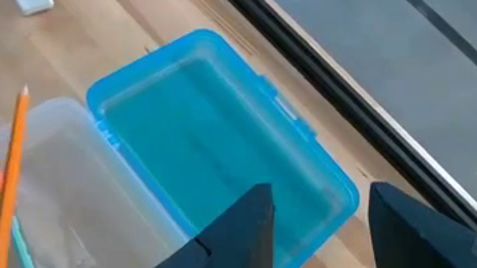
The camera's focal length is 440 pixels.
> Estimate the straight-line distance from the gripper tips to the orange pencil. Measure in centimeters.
16.5 cm
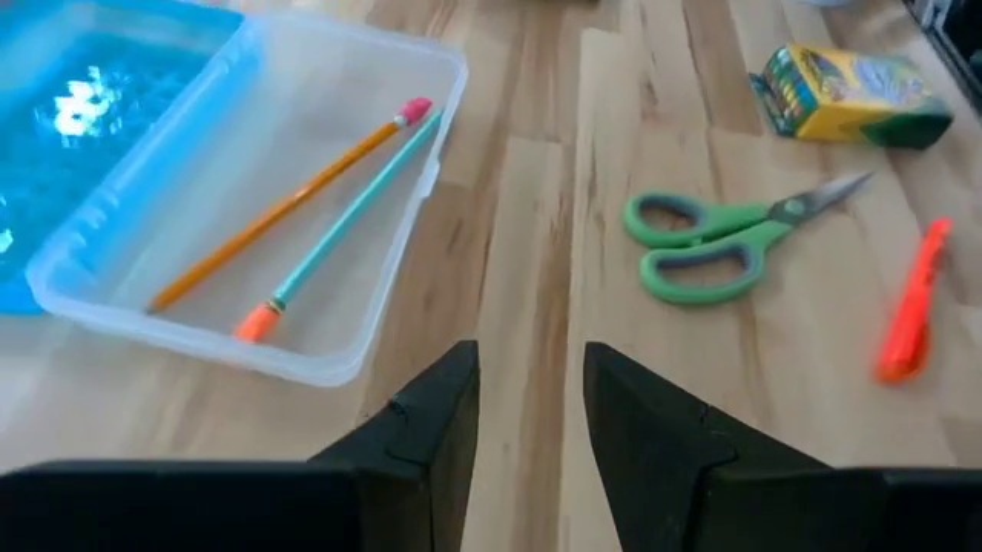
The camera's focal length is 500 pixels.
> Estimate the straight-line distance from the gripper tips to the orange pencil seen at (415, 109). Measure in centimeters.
23.8 cm
